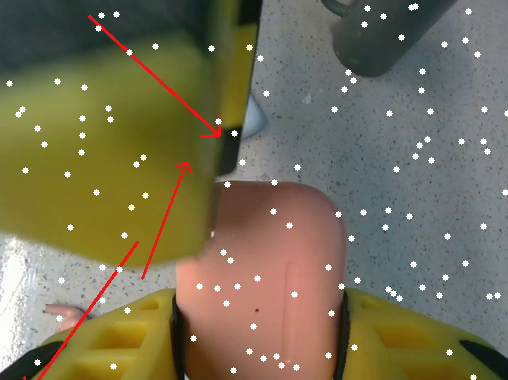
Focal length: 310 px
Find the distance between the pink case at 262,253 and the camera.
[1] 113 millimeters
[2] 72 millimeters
2
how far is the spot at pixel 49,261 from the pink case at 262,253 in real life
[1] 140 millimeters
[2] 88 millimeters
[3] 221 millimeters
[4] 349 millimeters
3
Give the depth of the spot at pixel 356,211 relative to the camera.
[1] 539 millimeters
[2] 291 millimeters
2
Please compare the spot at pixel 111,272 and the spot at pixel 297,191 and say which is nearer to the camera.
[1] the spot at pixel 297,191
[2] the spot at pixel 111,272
1
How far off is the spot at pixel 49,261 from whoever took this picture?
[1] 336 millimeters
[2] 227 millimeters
2
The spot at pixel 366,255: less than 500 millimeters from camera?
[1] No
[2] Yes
2
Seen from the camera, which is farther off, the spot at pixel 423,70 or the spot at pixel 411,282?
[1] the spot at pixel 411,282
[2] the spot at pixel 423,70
2
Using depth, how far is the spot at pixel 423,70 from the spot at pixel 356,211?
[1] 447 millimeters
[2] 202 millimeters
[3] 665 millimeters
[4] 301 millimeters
2
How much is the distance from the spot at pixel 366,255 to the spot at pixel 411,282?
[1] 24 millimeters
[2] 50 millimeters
2
